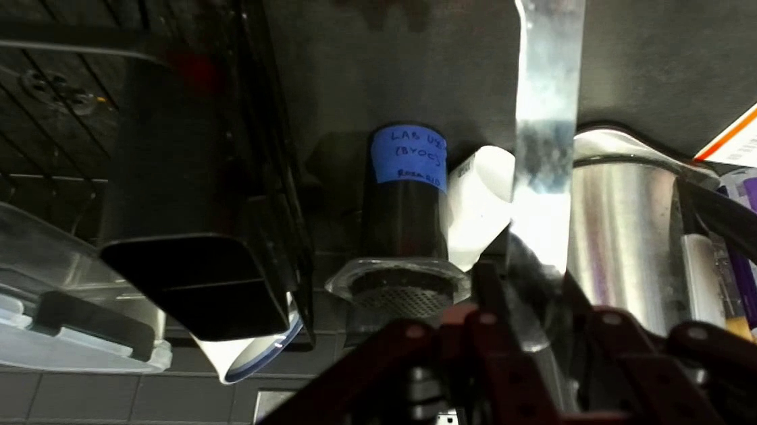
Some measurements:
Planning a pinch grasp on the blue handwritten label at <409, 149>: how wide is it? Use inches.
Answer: ~2.2 inches
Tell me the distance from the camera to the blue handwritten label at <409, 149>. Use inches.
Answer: ~13.8 inches
